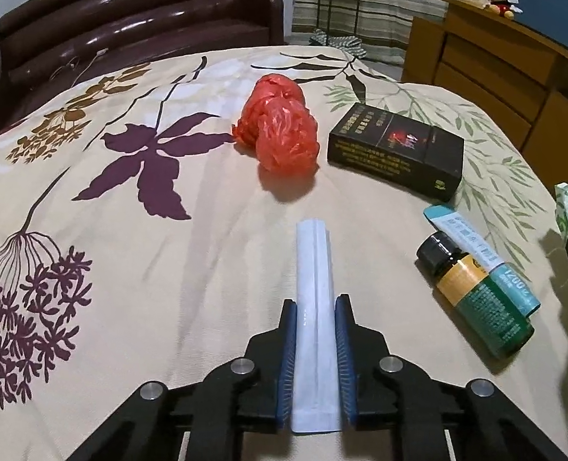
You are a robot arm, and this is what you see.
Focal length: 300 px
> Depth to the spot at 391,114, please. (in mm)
202mm
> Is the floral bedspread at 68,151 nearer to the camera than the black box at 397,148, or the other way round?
The black box
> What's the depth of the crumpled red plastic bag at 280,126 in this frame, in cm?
16.1cm
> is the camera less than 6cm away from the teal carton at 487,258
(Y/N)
N
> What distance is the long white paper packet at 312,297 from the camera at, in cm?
12.2cm
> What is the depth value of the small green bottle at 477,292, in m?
0.110m
